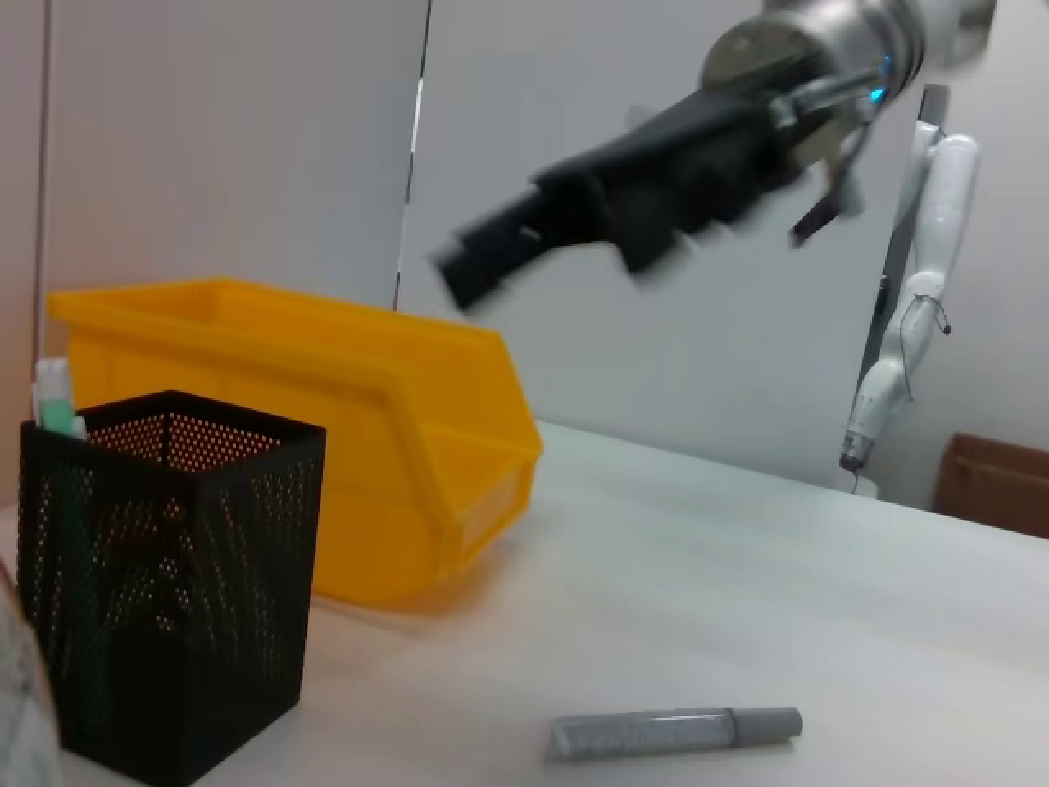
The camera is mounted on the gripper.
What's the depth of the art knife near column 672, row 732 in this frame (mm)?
It's roughly 388 millimetres from the lens.
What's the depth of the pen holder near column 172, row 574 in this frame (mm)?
It's roughly 309 millimetres from the lens.
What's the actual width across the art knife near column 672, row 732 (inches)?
I'd put it at 0.6 inches.
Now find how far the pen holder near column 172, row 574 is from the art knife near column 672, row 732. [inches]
Just about 7.8 inches.
